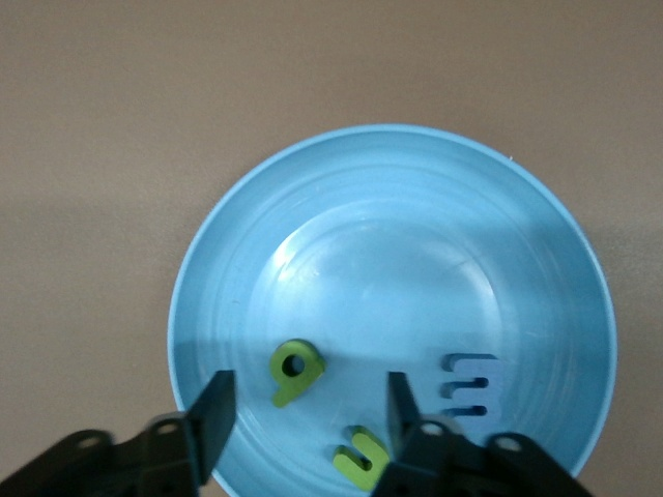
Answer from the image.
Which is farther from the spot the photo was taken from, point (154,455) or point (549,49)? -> point (549,49)
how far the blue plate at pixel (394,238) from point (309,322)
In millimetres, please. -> 60 mm
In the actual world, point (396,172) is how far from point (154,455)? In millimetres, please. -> 147 mm
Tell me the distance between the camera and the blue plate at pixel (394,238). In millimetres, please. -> 198 mm
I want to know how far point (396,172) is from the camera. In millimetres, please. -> 190 mm
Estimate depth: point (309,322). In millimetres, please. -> 202 mm
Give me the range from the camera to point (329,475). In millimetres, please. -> 201 mm
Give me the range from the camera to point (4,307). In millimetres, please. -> 220 mm
